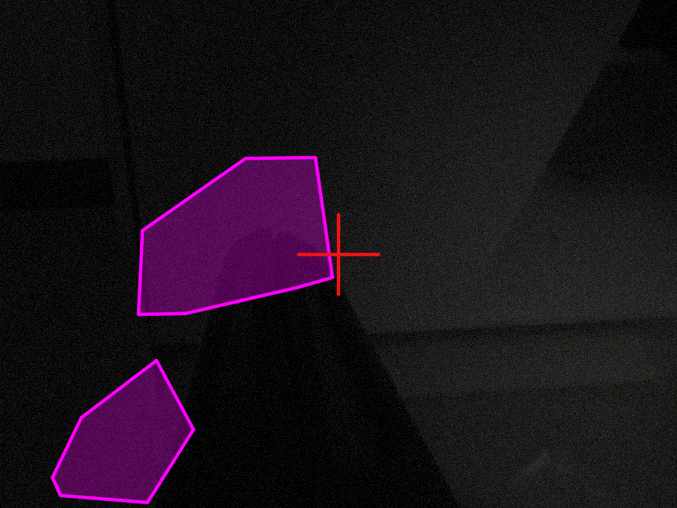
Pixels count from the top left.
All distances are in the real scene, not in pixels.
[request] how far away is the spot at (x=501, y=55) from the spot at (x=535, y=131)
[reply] They're about 5.4 cm apart.
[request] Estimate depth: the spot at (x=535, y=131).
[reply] Looks like 34.9 cm.
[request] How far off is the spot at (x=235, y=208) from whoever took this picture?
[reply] Around 34.8 cm.
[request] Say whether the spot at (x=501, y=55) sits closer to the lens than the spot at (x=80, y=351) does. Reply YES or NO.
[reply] YES
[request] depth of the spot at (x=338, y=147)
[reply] It's 33.0 cm away.
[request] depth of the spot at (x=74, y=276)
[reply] 58.4 cm, roughly.
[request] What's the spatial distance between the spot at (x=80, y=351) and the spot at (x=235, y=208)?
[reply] I'd say 27.7 cm.
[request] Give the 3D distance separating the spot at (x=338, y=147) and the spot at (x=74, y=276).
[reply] Somewhere around 35.2 cm.
